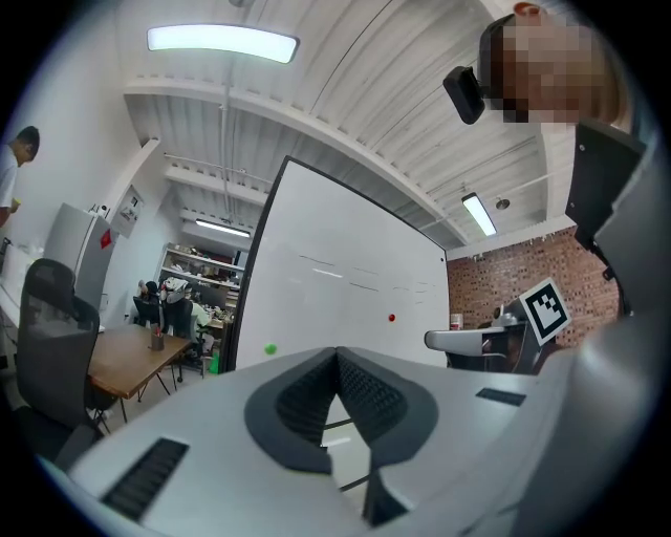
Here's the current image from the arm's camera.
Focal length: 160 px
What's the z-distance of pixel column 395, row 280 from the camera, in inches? about 29.7 inches
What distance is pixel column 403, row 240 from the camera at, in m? about 0.864 metres
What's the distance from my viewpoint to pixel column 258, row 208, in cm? about 323.1 centimetres
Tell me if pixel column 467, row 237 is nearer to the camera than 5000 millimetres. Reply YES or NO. YES
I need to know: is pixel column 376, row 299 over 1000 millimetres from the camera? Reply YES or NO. NO
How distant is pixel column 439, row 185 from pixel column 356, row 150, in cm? about 149.7 centimetres
